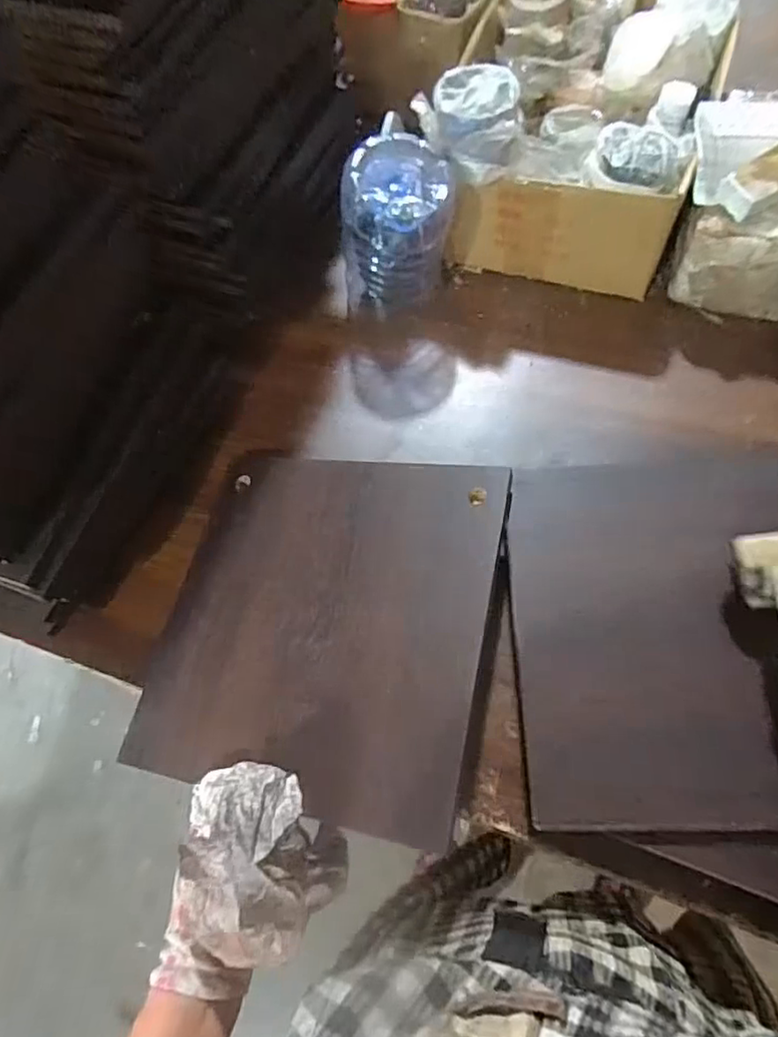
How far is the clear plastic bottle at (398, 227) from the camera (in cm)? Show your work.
Endpoints: (392, 111), (392, 315)
True size ≈ 19.8 cm
Size in pixels = 315 − 111 = 204 px
Focal length ≈ 610 px
Distance = focal length × true size / size in pixels = 610 × 19.8 / 204 = 59.2 cm
